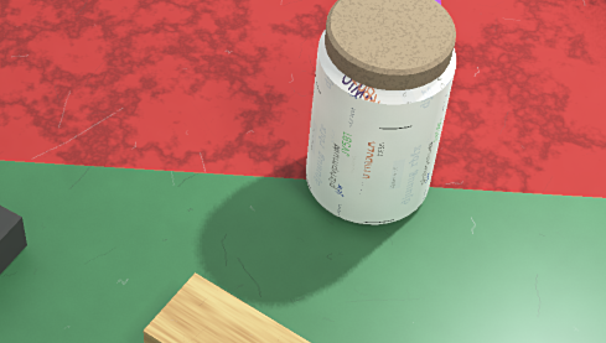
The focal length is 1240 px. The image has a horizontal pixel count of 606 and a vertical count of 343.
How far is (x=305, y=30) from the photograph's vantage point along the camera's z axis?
798mm

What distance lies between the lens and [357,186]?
2.191 feet

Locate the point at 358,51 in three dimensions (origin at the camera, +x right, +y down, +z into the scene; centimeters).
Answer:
(2.8, -5.9, 61.0)

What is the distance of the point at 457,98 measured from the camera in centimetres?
76.7

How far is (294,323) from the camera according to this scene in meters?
0.65

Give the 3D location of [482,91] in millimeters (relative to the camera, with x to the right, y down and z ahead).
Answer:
(112, -50, 773)

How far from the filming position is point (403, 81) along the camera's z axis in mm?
607

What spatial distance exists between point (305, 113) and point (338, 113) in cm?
11.9

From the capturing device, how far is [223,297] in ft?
2.07

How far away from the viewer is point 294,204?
70.5 cm

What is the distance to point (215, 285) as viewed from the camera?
2.088ft

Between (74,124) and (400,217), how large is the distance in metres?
0.20

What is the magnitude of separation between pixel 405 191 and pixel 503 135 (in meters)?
0.10
